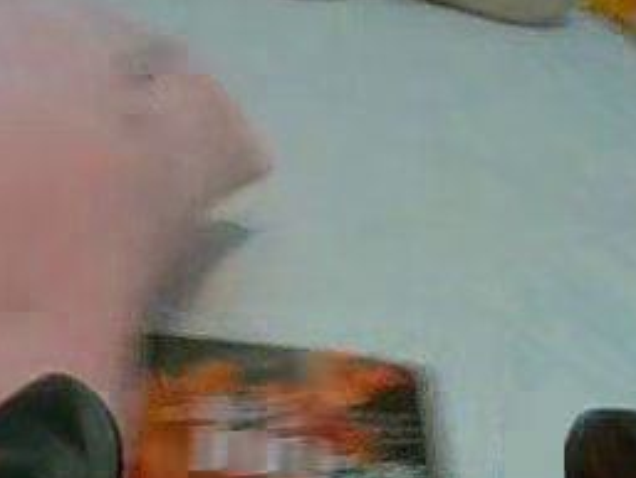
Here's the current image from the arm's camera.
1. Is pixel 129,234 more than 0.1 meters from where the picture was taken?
Yes.
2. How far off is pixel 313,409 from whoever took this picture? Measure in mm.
332 millimeters.
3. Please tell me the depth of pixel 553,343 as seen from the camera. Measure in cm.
43.7 centimeters.
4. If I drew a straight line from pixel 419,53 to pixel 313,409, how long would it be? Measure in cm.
55.6 centimeters.
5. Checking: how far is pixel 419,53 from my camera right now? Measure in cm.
84.2 centimeters.
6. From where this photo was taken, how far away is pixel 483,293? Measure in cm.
46.6 centimeters.
